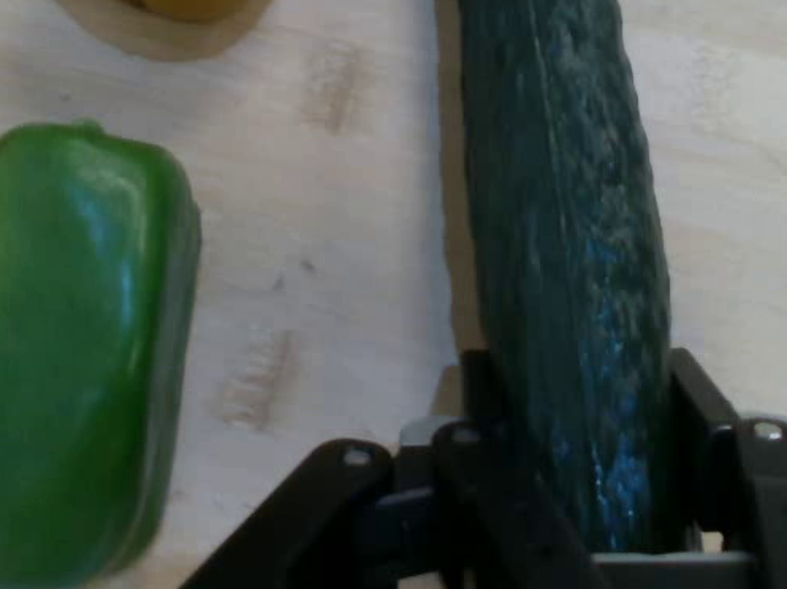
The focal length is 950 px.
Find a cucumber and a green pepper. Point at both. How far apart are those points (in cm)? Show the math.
Cucumber: at (561, 182), depth ≈ 16.0 cm
Green pepper: at (46, 247), depth ≈ 15.8 cm
Offset in the image plane ≈ 8.6 cm
Depth offset = 16.0 - 15.8 = 0.2 cm
Distance = √(offset in the image plane² + depth offset²) = √(8.6² + 0.2²) = 8.6 cm
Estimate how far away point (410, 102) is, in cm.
22.9
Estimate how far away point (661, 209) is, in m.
0.22
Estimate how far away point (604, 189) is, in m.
0.16
